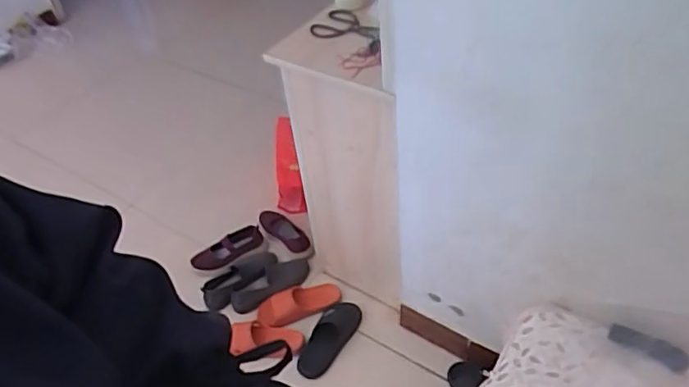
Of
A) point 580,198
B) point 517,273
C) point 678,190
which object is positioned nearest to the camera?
point 678,190

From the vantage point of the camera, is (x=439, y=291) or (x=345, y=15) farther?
(x=439, y=291)

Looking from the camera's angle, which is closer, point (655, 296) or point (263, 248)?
point (655, 296)

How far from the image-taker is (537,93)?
963 mm

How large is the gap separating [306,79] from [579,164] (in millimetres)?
573

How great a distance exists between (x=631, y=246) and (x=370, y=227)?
2.257ft

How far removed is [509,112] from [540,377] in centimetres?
49.2

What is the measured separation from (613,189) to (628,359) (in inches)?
12.58

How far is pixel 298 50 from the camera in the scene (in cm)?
125.6

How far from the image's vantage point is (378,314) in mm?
1649

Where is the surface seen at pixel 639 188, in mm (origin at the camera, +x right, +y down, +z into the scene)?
(484, -9, 935)

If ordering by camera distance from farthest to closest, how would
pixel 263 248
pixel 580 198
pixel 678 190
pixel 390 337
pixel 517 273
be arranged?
pixel 263 248, pixel 390 337, pixel 517 273, pixel 580 198, pixel 678 190

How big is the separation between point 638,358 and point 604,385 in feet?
0.263

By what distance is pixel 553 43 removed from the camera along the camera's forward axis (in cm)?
90.9

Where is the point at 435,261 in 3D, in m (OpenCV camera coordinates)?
(0.223, 0.167, 1.385)

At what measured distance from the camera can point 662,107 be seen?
2.850 feet

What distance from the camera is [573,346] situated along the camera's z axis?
1087 millimetres

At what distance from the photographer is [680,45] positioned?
820 mm

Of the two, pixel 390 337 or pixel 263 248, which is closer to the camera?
pixel 390 337

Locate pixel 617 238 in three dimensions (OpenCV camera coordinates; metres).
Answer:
(0.479, 0.078, 0.999)

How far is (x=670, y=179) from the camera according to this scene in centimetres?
89.9

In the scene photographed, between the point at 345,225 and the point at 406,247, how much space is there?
216 mm

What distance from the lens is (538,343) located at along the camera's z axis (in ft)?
3.619
